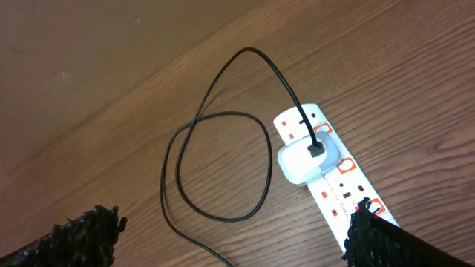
How far apart sideways are the gripper tips and the socket near (349, 188), and in what direction? In m, please. Reply in plain English.
To line the gripper up with the socket near (349, 188), it needs to move 0.133 meters right.
please estimate depth for the socket near (349, 188)
In m, please. Reply in plain English.
From the viewpoint of this photo, the socket near (349, 188) is 0.281 meters away.
